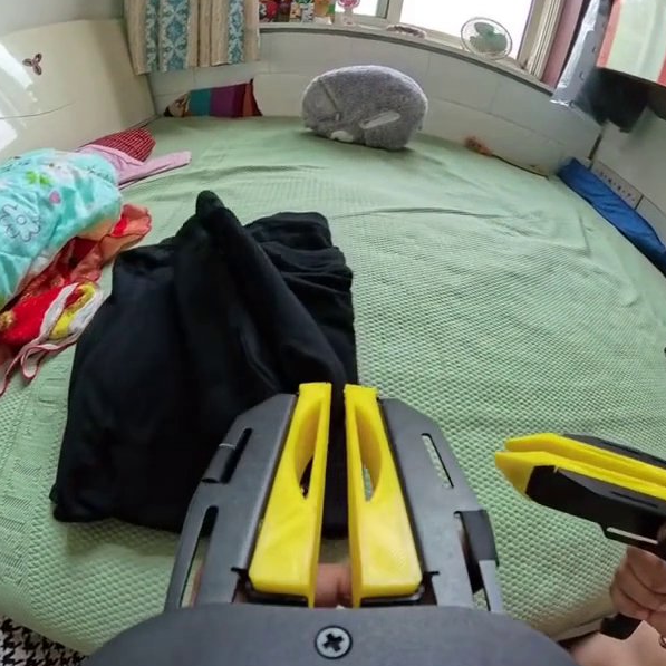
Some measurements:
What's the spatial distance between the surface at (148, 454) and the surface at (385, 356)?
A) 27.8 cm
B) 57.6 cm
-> A
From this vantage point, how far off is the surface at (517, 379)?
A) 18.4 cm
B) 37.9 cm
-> B
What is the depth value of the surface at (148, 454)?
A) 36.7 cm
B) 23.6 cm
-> B
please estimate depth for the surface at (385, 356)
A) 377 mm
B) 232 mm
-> A
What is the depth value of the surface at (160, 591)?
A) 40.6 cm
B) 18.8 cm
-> B
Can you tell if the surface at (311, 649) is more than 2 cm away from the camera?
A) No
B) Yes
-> B
